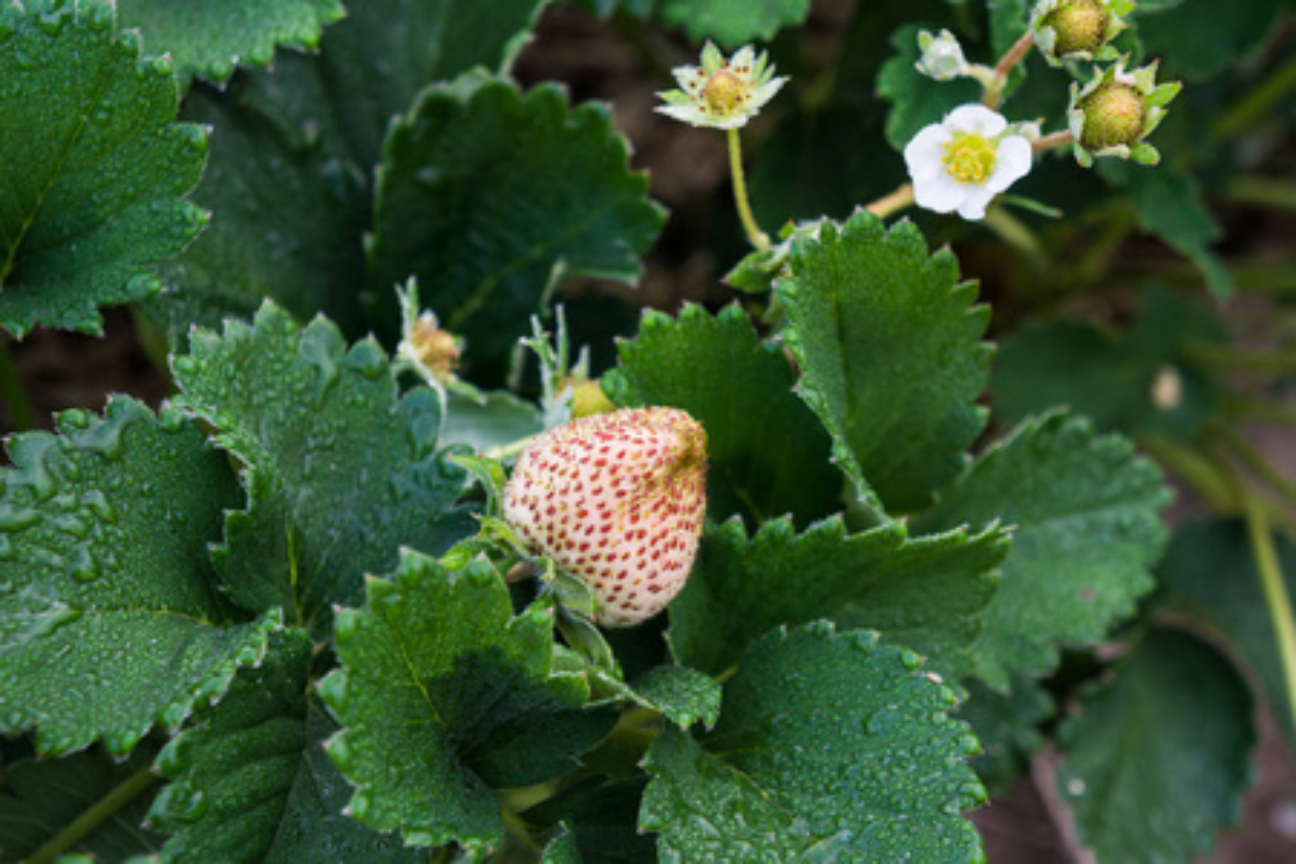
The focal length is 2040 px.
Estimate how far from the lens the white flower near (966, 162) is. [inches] It's about 13.4 inches away.
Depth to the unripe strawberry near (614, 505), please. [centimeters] 32.0 centimeters from the camera.
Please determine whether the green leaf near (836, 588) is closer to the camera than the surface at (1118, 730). Yes
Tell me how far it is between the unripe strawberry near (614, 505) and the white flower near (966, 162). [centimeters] About 8.4 centimeters apart.
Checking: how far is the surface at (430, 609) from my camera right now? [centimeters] Looks like 30.7 centimeters.
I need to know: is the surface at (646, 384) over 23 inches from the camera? No
